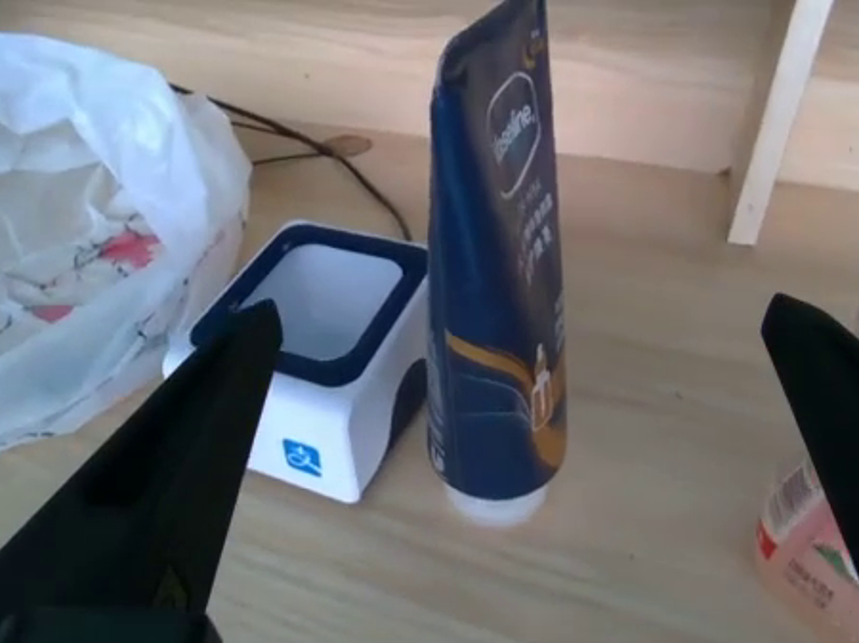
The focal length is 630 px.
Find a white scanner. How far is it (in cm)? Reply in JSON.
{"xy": [319, 353], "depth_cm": 26.5}
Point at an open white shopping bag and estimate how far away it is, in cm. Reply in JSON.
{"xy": [25, 248], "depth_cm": 44.7}
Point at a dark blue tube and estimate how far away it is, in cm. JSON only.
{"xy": [491, 268], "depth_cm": 16.6}
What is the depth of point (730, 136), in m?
0.471
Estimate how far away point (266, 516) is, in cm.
27.8
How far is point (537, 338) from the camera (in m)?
0.194
